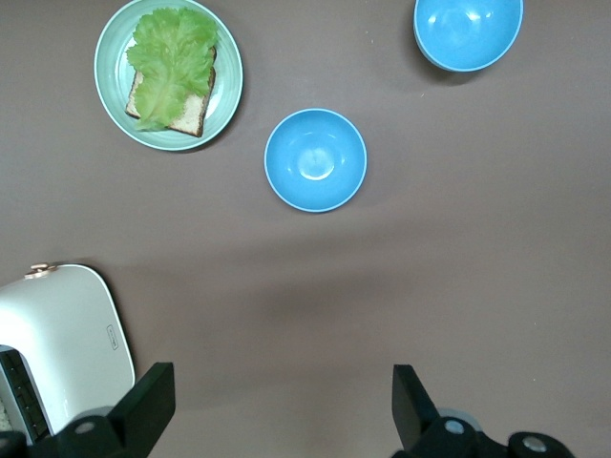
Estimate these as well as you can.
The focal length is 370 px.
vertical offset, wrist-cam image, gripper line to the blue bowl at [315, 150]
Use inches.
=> Approximately 5.8 inches up.
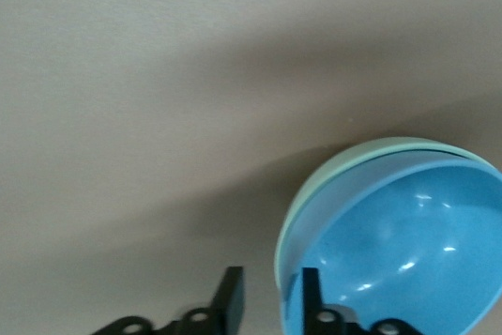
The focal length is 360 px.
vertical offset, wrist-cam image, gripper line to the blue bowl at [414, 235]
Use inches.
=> Approximately 0.2 inches up.
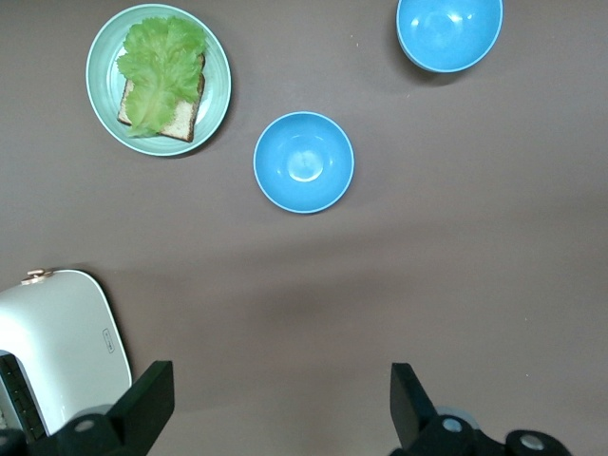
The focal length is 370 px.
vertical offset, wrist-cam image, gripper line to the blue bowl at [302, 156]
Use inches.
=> Approximately 5.5 inches up.
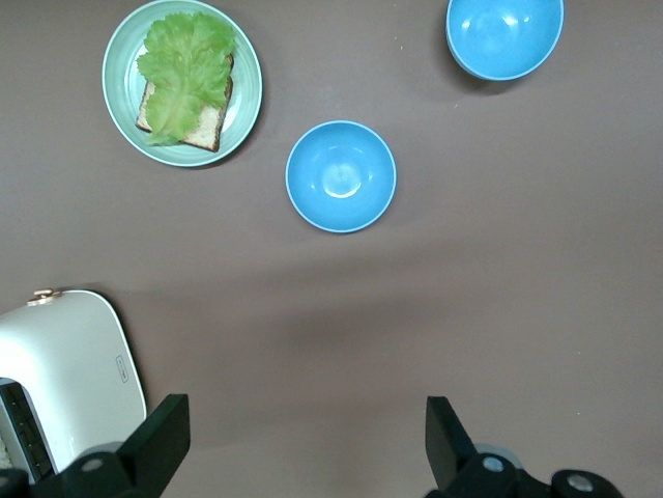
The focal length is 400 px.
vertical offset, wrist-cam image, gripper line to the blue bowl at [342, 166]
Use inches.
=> Approximately 5.6 inches up.
